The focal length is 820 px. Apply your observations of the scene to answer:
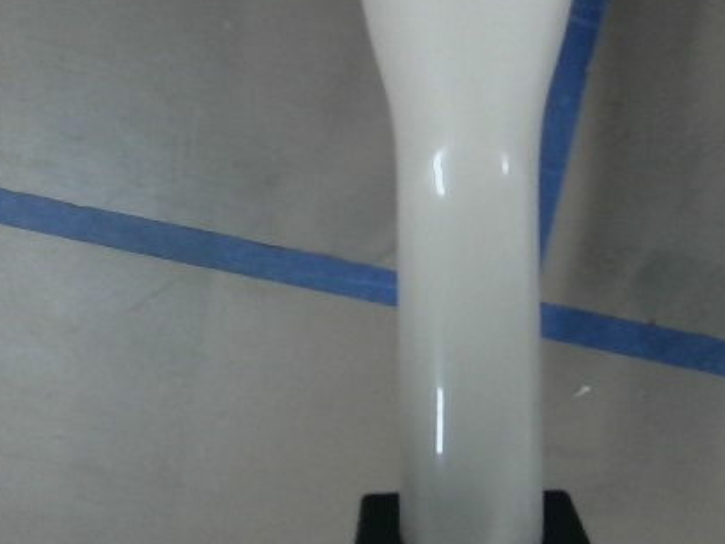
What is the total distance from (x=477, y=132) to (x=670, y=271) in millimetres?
112

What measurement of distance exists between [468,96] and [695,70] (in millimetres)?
103

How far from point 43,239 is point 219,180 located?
0.051 meters

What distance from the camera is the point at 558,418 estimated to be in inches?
8.88

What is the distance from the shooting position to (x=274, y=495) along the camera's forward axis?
0.241m

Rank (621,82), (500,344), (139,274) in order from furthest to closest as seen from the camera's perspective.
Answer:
(139,274) > (621,82) > (500,344)

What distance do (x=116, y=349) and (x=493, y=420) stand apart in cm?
13.9

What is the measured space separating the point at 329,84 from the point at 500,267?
10.0 cm

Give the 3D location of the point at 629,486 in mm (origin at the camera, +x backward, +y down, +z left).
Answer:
(-229, 60, -75)

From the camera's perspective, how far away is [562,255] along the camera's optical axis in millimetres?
212

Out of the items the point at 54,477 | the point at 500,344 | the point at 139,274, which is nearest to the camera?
the point at 500,344

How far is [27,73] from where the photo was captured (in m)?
0.212

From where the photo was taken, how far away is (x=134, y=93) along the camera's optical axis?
211 millimetres

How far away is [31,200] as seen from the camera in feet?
0.728

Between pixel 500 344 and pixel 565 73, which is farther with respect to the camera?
pixel 565 73

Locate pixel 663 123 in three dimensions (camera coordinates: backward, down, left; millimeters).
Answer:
(-200, -37, -75)

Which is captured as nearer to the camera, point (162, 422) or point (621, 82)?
point (621, 82)

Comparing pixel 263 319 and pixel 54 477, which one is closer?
pixel 263 319

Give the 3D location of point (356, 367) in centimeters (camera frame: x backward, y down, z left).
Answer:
(-22.7, 2.6, 0.2)

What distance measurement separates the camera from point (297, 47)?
0.668ft

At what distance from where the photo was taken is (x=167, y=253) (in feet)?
0.730

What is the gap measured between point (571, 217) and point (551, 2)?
95mm

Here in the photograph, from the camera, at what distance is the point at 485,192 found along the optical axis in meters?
0.121
